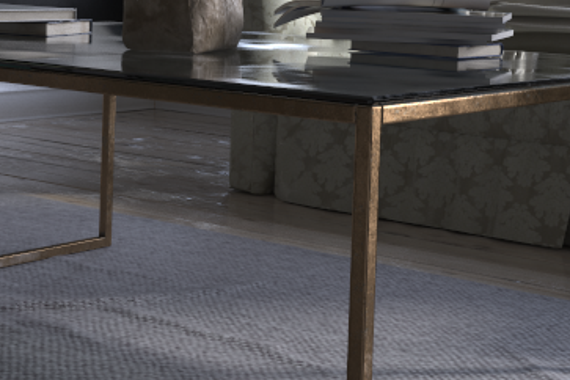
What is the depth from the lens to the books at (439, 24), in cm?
257.1
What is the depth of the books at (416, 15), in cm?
256.4
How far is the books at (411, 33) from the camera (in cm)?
258.0
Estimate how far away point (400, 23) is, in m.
2.583
